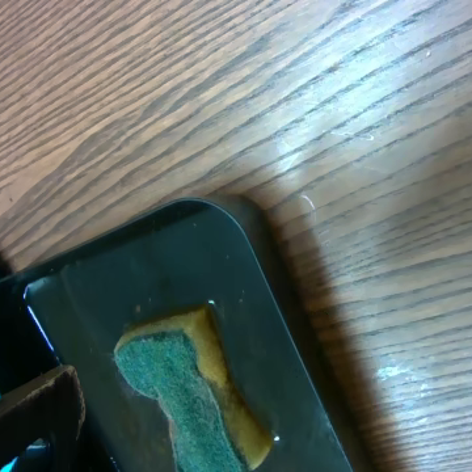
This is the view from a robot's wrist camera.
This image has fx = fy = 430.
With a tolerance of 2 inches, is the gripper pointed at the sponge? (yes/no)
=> no
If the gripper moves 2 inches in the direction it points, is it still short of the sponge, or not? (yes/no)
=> yes
